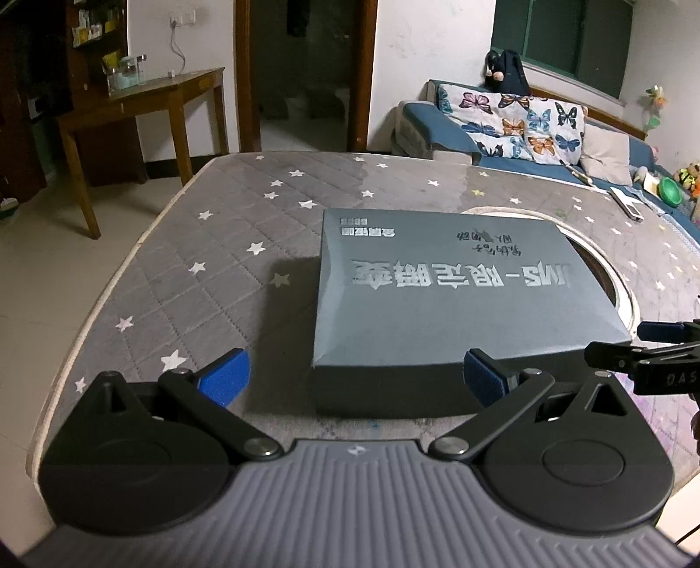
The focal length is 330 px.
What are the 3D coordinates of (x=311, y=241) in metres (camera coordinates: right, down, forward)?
(-0.057, -0.040, 0.408)

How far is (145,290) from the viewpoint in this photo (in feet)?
1.052

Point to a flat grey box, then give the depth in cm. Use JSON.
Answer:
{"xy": [442, 289], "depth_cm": 25.1}

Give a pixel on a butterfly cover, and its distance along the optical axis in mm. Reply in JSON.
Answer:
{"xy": [516, 118], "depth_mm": 1703}

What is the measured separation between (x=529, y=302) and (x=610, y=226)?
49.1 centimetres

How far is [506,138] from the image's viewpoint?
1723 millimetres

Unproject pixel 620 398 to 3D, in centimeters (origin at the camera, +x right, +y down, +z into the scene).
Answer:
(7.4, 3.5, 6.4)

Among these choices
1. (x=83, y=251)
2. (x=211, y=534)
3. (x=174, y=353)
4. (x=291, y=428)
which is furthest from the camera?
(x=83, y=251)

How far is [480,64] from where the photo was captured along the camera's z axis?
5.687ft

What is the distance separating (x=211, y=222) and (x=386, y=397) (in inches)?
13.83

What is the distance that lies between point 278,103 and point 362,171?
3446 mm

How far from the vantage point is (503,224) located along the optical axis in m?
0.329

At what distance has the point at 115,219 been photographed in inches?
65.83

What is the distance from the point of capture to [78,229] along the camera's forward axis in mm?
1584

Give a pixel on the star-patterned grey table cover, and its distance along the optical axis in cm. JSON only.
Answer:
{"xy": [219, 245], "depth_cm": 39.2}

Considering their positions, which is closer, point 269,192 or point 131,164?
point 269,192

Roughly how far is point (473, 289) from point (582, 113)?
2383mm

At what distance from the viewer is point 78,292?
1180mm

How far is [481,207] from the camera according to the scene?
0.510 meters

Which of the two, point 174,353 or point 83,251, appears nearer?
point 174,353

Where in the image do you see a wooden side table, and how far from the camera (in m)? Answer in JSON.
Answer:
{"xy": [145, 101], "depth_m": 1.085}
